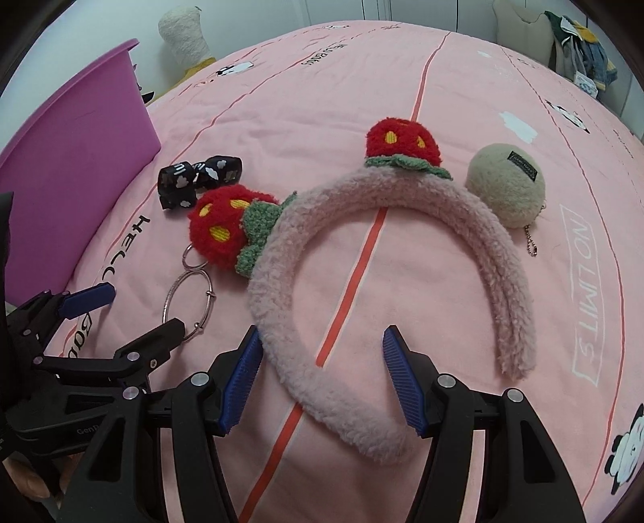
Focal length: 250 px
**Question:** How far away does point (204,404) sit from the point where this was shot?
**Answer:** The camera is separated from point (204,404) by 6.6 centimetres.

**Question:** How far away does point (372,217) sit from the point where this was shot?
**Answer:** The camera is separated from point (372,217) by 15.8 centimetres.

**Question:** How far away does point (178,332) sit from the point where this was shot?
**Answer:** The camera is separated from point (178,332) by 12.9 centimetres.

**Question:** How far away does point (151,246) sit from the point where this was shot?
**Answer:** The camera is separated from point (151,246) by 18.0 centimetres.

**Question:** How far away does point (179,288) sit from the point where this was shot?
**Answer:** The camera is separated from point (179,288) by 15.6 centimetres.

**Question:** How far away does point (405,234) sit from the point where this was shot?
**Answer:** The camera is separated from point (405,234) by 14.9 centimetres.

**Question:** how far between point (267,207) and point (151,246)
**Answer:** In the real scene, point (267,207) and point (151,246) are separated by 13.4 centimetres, point to point.

